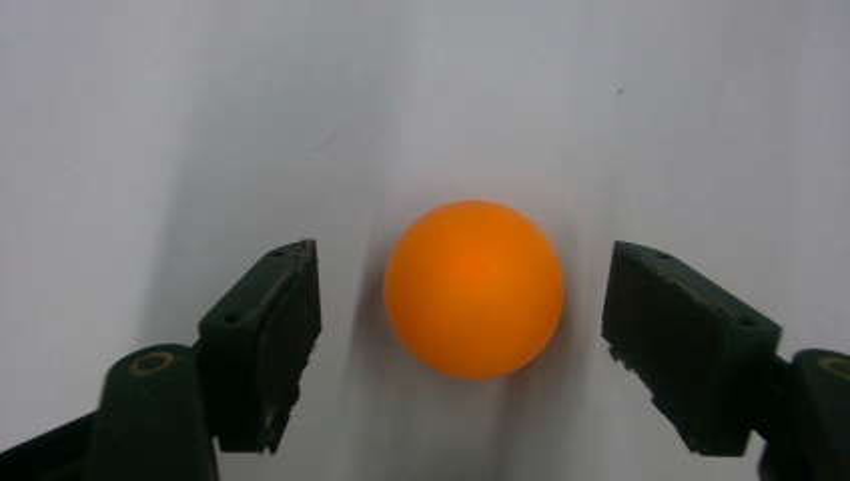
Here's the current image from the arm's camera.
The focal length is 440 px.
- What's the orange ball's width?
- 3.9 cm
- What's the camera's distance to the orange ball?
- 8.7 cm
